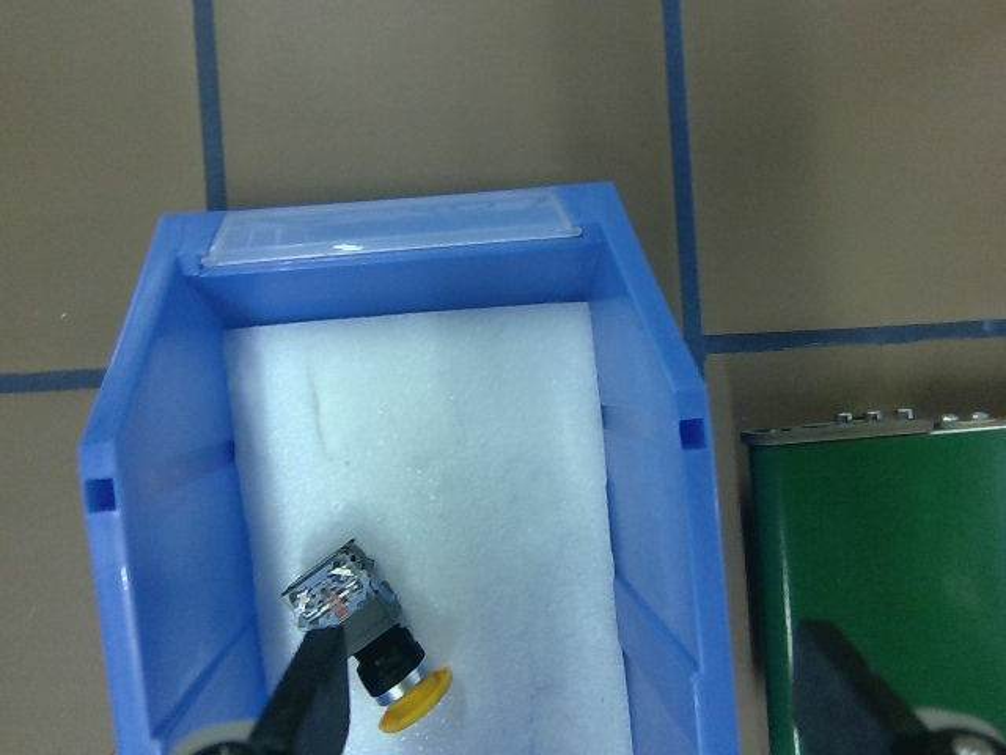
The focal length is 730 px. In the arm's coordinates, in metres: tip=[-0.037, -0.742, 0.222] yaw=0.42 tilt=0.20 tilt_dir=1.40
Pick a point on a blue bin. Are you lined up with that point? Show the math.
Blue bin: pixel (159, 472)
Spot straight below the gripper: (494, 522)
Gap right in the image ≈ -0.126 m
Gap up in the image ≈ 0.032 m
Image right, in the arm's axes = (cos(yaw), sin(yaw)) = (cos(0.42), sin(0.42)) = (0.913, 0.408)
Image up, in the arm's axes = (-sin(yaw), cos(yaw)) = (-0.408, 0.913)
Move = gap right × image right + gap up × image up = -0.126 × (0.913, 0.408) + 0.032 × (-0.408, 0.913) = (-0.128, -0.022) m
Goal = tip + move = (-0.037, -0.742) + (-0.128, -0.022) = (-0.165, -0.764) m
Distance to move = √((-0.128)² + (-0.022)²) = 0.130 m
Lined up (within 0.02 m)? 0.130 ≥ 0.02, so no
